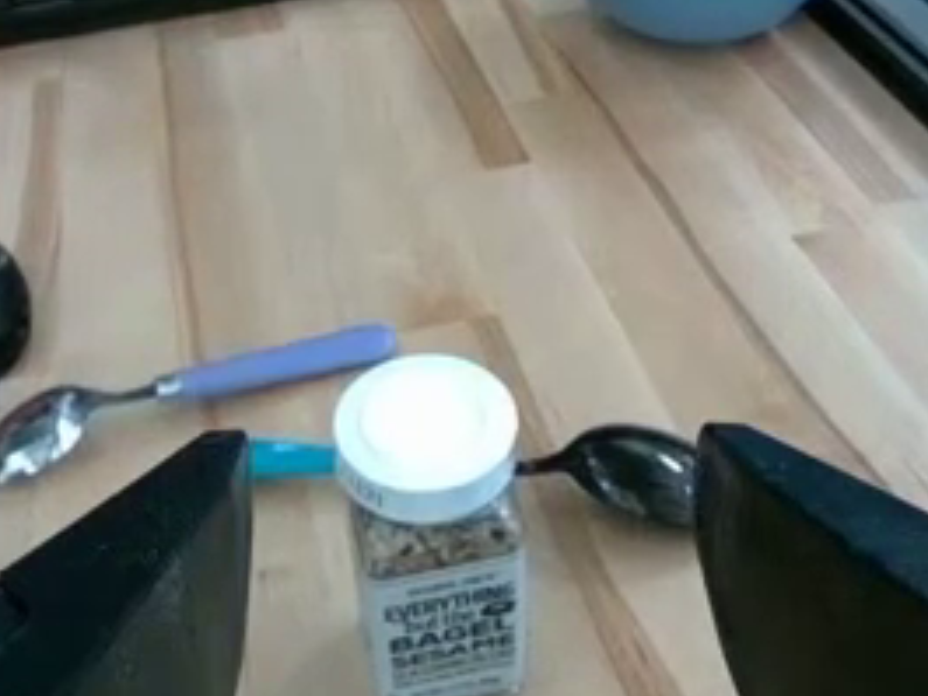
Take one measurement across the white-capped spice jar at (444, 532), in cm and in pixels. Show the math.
Actual size ~ 4.0 cm
Endpoints: (355, 541), (519, 526)
Size in pixels = sqrt((519 - 355)**2 + (541 - 526)**2) = 165 px
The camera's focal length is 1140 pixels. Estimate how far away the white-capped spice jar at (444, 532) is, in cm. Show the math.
Distance from the camera = focal length * actual size / size in pixels = 1140 * 4.0 / 165 = 27.6 cm
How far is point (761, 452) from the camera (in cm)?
10.3
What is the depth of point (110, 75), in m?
0.627
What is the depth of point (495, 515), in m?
0.277
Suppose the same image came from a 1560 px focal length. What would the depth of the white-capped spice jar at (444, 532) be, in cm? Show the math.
Distance from the camera = focal length * actual size / size in pixels = 1560 * 4.0 / 165 = 37.8 cm
